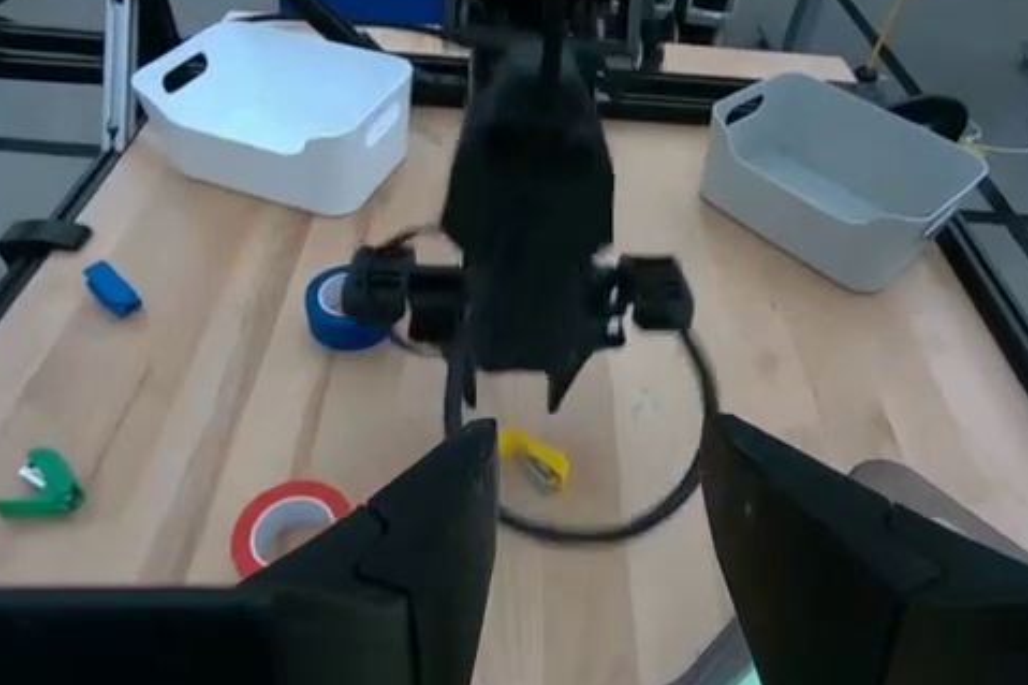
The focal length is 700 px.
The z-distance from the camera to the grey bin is sixty-five centimetres.
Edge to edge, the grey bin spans twenty centimetres.
